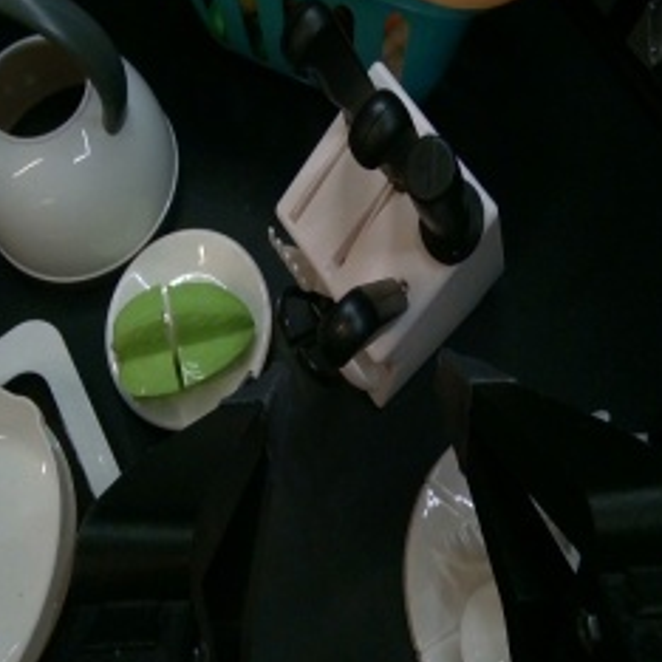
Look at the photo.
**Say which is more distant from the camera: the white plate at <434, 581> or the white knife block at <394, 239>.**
The white plate is further.

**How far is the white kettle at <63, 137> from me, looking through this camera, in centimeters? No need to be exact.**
The camera is 24 centimeters from the white kettle at <63, 137>.

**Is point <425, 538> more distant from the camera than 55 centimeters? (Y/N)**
N

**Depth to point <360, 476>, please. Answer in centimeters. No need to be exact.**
Somewhere near 26 centimeters.

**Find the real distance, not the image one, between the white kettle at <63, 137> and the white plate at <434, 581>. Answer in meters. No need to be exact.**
Somewhere around 0.27 meters.

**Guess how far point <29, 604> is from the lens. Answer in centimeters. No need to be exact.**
Close to 19 centimeters.

